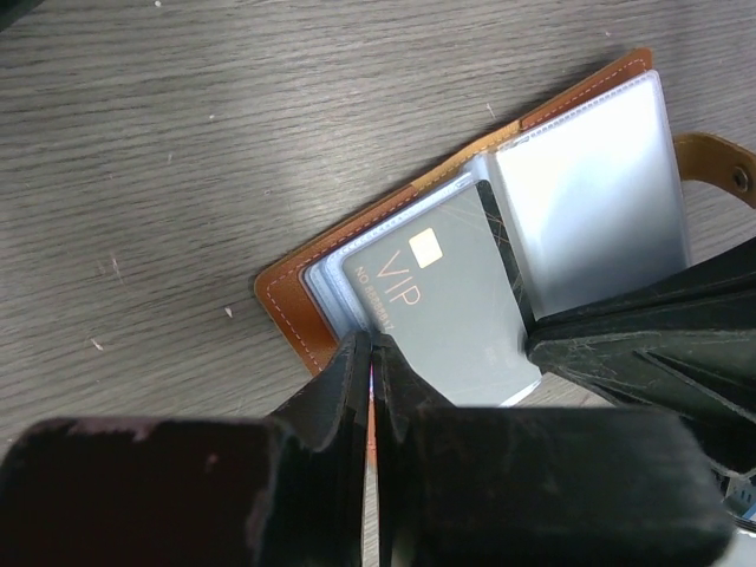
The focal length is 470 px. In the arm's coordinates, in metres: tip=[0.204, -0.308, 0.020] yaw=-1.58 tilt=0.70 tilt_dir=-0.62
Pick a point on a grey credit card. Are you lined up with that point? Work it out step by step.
Grey credit card: pixel (443, 295)
Going straight down, the gripper lands at: (357, 332)
Error right in the picture ≈ 0.026 m
Error up in the picture ≈ 0.013 m
Picture right, in the arm's axes = (cos(yaw), sin(yaw)) = (cos(-1.58), sin(-1.58)) = (-0.009, -1.000)
Picture up, in the arm's axes = (-sin(yaw), cos(yaw)) = (1.000, -0.009)
Move = error right · picture right + error up · picture up = 0.026 · (-0.009, -1.000) + 0.013 · (1.000, -0.009) = (0.013, -0.026) m
Goal = tip + move = (0.204, -0.308) + (0.013, -0.026) = (0.217, -0.334) m
Length of the move = √(0.013² + (-0.026)²) = 0.029 m
Lined up (within 0.02 m)? 0.029 ≥ 0.02, so no
